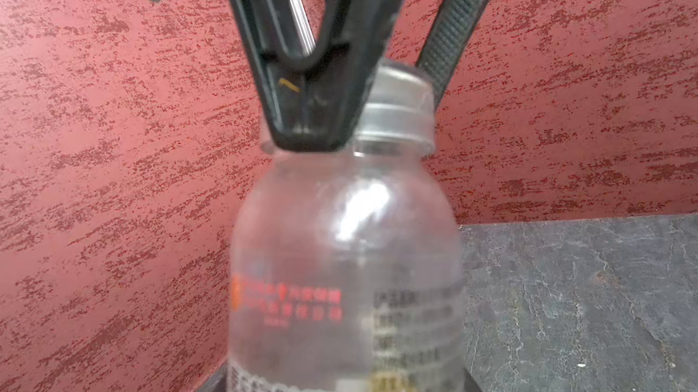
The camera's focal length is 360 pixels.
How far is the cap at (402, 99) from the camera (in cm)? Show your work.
Actual span ≈ 1.5 cm
Edges: (394, 141), (410, 65)
Apparent span = √((410 - 394)² + (141 - 65)²) = 78 px
Depth = focal length · actual span / apparent span = 360 · 1.5 / 78 = 6.9 cm
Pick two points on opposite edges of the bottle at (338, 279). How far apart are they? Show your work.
Actual span ≈ 4.4 cm
Edges: (231, 279), (460, 279)
Apparent span = 460 - 231 = 229 px
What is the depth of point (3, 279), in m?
0.373
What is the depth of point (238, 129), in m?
0.622
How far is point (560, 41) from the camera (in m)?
0.530
